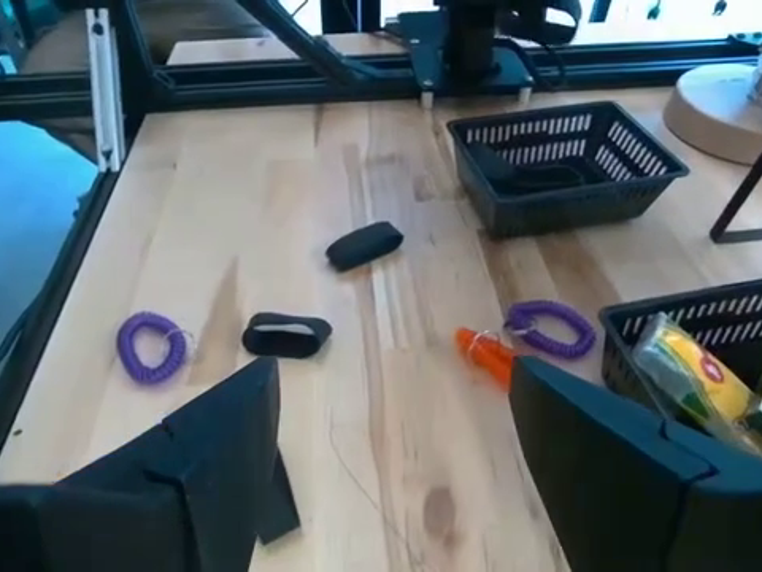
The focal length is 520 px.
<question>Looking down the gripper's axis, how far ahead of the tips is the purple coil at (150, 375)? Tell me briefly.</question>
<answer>18.7 cm from the fingertips.</answer>
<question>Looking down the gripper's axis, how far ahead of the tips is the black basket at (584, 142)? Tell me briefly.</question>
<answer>38.6 cm from the fingertips.</answer>
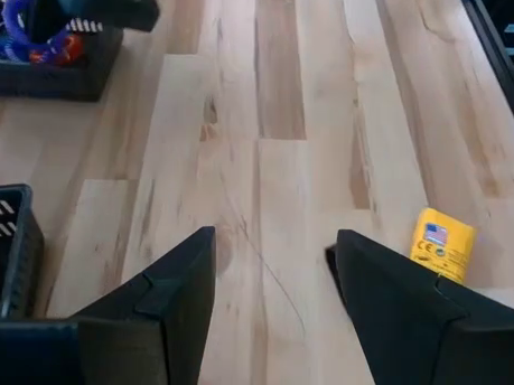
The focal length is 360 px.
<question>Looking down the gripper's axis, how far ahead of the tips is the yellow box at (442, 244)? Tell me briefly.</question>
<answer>11.3 cm from the fingertips.</answer>
